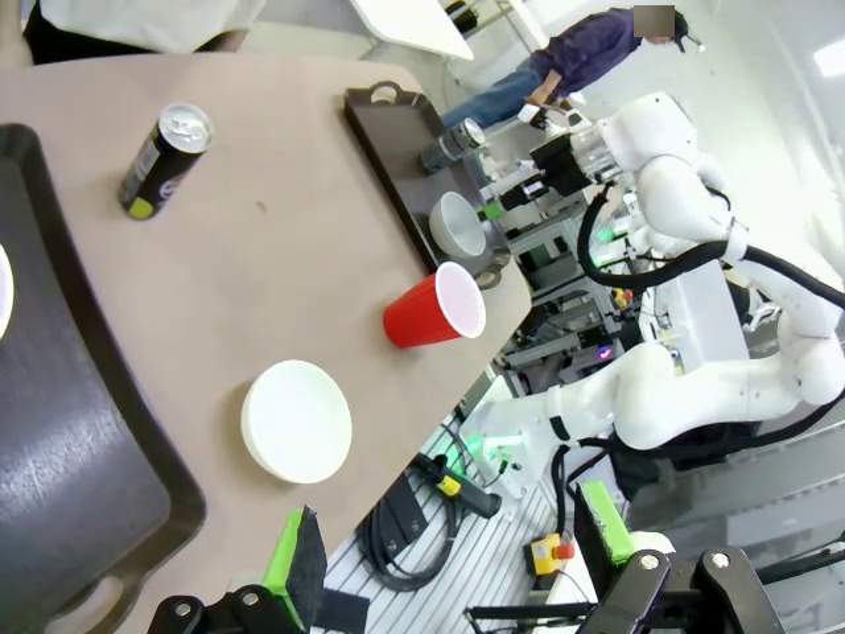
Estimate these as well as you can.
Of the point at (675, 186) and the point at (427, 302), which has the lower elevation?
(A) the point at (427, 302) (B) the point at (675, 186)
A
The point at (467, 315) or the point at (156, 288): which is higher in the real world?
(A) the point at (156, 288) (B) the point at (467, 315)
B
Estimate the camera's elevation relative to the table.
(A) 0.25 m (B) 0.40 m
B
